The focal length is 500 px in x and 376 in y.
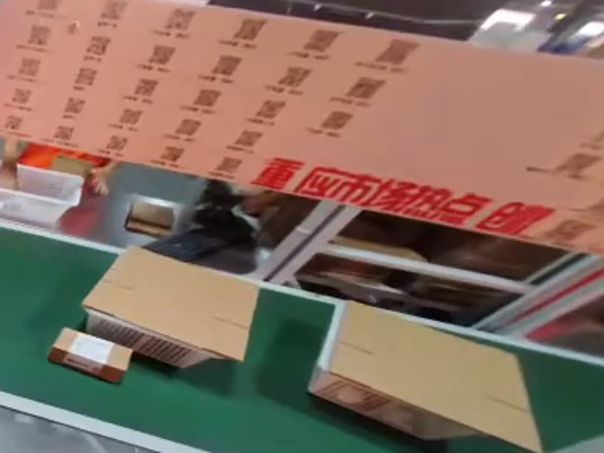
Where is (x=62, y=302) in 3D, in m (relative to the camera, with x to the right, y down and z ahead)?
(-0.467, 0.214, 1.254)

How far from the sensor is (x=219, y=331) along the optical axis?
4.024 feet

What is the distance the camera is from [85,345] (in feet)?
3.39

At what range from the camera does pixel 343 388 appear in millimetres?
1348

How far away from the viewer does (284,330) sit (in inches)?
63.26

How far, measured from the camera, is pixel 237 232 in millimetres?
2121

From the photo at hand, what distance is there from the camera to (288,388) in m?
1.39

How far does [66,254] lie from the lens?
1.33 metres

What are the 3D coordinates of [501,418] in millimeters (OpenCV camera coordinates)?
(367, 514, 1414)

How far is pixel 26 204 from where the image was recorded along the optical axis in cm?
158.8

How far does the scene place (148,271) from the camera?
137.5 cm
